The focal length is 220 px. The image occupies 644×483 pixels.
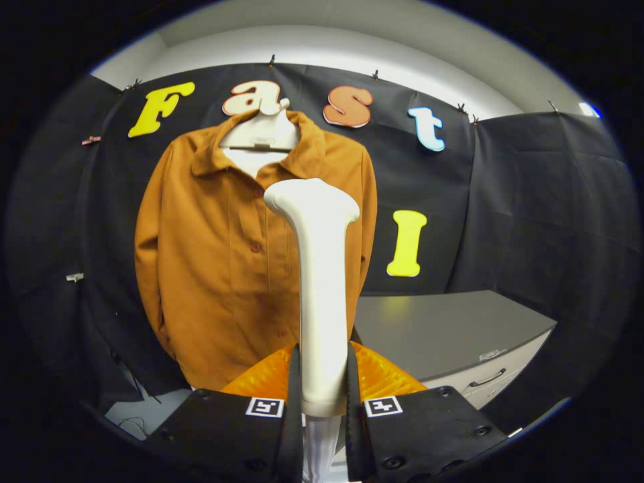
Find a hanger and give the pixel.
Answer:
(259,137)

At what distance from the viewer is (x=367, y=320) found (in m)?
0.40

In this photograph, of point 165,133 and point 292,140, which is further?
point 165,133

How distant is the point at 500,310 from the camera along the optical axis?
1.336 ft

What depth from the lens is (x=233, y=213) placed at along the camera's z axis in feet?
1.11

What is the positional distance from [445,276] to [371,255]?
0.44m

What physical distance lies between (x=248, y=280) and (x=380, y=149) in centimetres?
75.7

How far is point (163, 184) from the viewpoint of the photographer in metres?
0.31

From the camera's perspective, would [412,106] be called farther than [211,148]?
Yes

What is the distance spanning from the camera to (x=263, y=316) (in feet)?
1.17

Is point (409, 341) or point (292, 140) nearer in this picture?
point (409, 341)

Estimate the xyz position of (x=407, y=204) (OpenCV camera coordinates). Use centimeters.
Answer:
(35.1, -17.9, 84.7)

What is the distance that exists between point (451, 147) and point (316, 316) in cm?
111.2

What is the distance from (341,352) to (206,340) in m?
0.35

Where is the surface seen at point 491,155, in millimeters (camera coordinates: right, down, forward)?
(877, -532, 801)

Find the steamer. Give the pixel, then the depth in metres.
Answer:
(318, 282), 0.128 metres

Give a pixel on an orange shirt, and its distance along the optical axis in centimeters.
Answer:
[227, 261], 34.2 centimeters

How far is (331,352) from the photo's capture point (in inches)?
4.33

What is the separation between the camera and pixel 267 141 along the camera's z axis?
0.35m

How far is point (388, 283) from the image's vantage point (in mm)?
883
